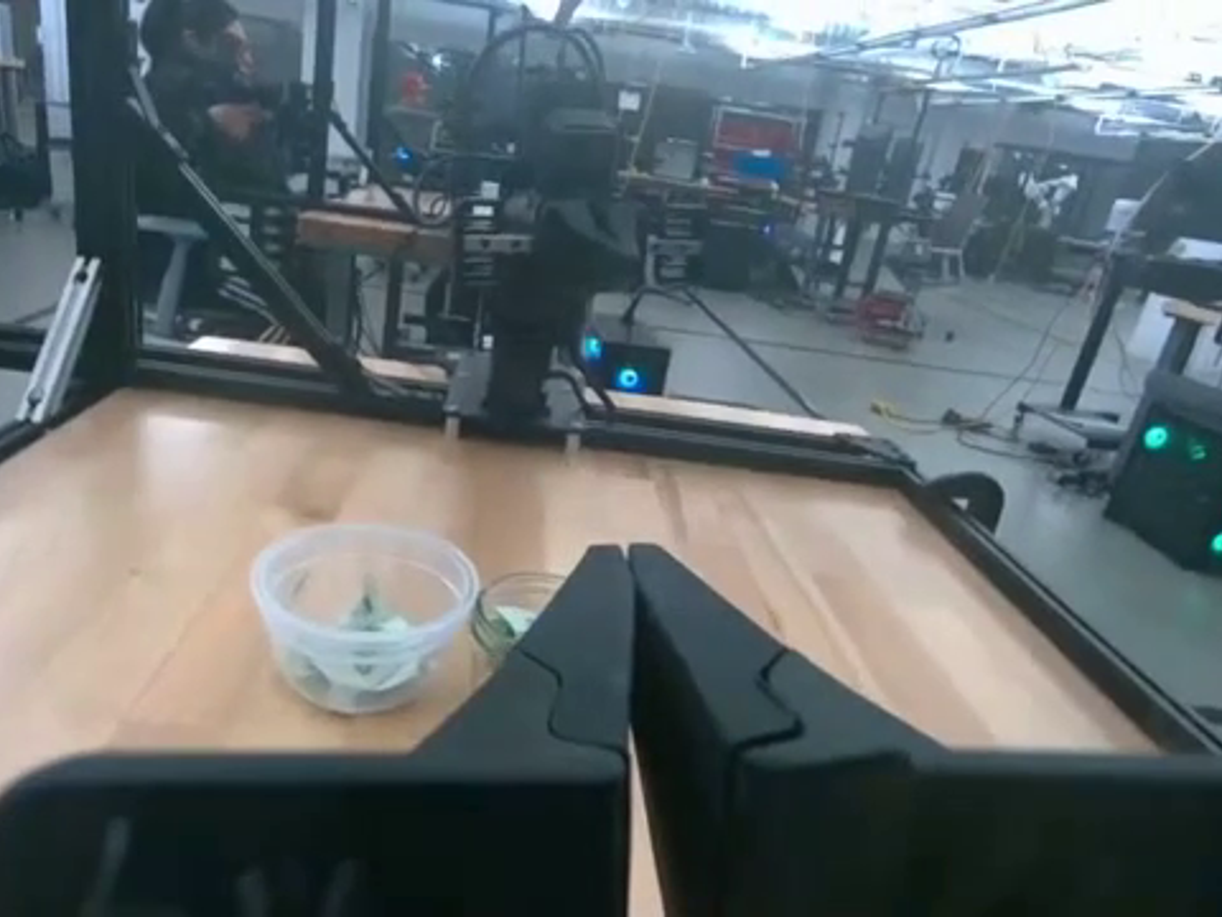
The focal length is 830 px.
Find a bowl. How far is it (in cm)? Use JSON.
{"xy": [360, 587], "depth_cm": 43.0}
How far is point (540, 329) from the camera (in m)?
0.719
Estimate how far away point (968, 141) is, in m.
4.765
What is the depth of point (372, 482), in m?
0.612
